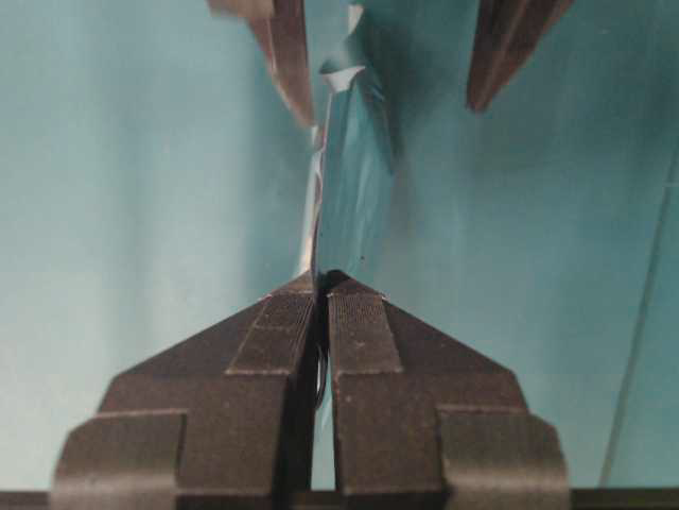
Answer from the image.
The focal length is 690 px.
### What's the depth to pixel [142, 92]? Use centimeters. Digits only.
28.6

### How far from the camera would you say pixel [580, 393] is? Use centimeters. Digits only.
34.6

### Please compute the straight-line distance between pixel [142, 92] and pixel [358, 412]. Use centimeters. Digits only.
23.7

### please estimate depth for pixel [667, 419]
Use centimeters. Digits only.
35.2

